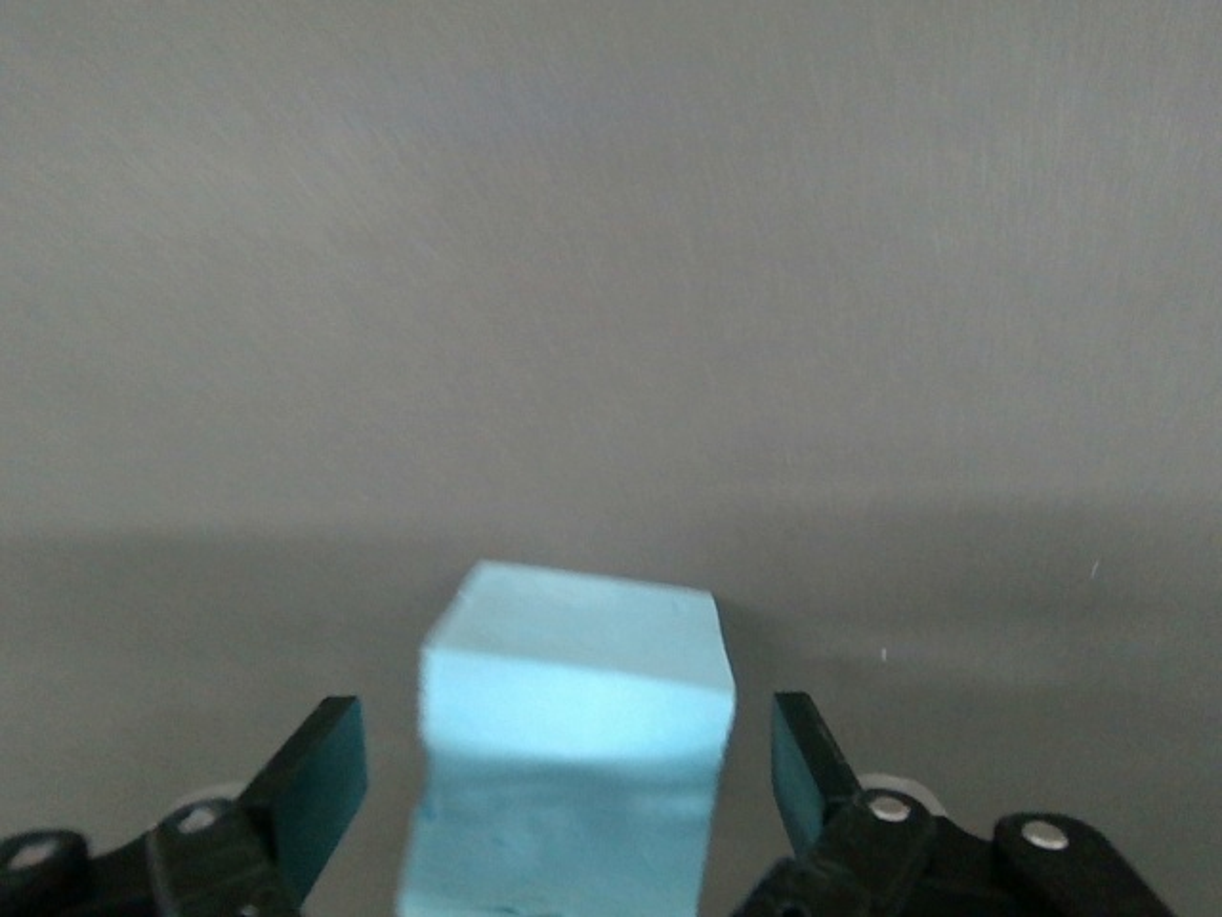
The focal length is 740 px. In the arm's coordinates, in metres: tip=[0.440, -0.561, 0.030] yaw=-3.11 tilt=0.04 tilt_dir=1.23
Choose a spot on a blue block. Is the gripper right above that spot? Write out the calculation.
Blue block: pixel (575, 734)
Spot straight below the gripper: (570, 746)
Error right in the picture: about 0.003 m
Error up in the picture: about 0.012 m
Picture right, in the arm's axes = (cos(yaw), sin(yaw)) = (cos(-3.11), sin(-3.11)) = (-1.000, -0.032)
Picture up, in the arm's axes = (-sin(yaw), cos(yaw)) = (0.032, -1.000)
Move = error right * picture right + error up * picture up = 0.003 * (-1.000, -0.032) + 0.012 * (0.032, -1.000) = (-0.003, -0.012) m
Target = tip + move = (0.440, -0.561) + (-0.003, -0.012) = (0.437, -0.573) m
Distance to move = sqrt((-0.003)^2 + (-0.012)^2) = 0.012 m
Lined up (within 0.02 m)? 0.012 < 0.02, so yes
